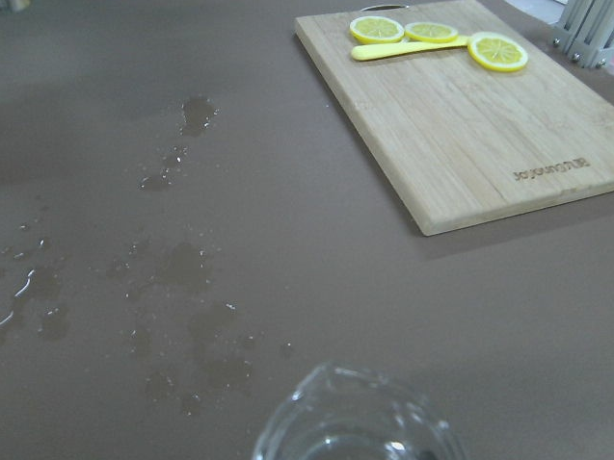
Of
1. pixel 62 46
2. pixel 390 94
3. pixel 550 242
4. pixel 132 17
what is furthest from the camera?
pixel 132 17

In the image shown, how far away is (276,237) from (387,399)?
133mm

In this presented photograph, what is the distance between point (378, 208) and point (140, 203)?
0.590ft

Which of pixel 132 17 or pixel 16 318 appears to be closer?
pixel 16 318

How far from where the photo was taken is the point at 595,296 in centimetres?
29.4

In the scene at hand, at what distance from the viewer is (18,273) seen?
29.0 cm

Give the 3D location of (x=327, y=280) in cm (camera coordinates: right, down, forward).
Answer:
(1.3, 3.4, 29.6)

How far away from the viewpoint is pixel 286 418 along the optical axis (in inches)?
9.32

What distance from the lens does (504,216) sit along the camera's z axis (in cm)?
33.2

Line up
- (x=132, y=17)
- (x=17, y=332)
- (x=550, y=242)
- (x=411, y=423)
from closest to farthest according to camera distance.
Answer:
(x=411, y=423), (x=17, y=332), (x=550, y=242), (x=132, y=17)

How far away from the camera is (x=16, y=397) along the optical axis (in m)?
0.239

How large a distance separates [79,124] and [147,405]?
27.1 cm

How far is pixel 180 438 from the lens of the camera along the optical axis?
22.9 centimetres

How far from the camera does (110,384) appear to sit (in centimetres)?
24.5

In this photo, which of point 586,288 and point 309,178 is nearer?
point 586,288

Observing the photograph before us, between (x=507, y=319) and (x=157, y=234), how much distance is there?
0.241m

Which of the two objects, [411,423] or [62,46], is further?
[62,46]

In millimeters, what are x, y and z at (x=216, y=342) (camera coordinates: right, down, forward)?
(-54, 66, 264)

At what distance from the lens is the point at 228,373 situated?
0.252m

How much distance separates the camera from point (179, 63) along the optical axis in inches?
18.47

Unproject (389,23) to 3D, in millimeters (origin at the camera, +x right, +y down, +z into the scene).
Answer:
(91, -228, 491)

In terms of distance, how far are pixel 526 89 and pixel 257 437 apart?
39.0cm

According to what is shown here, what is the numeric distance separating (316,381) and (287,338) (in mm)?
31
